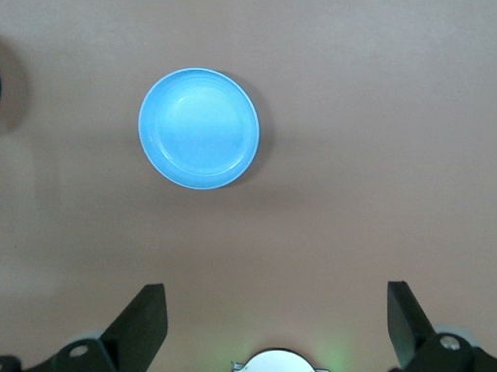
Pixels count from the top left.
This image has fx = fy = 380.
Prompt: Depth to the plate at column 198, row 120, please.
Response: 61.6 cm

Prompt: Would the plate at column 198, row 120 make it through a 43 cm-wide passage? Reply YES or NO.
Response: YES

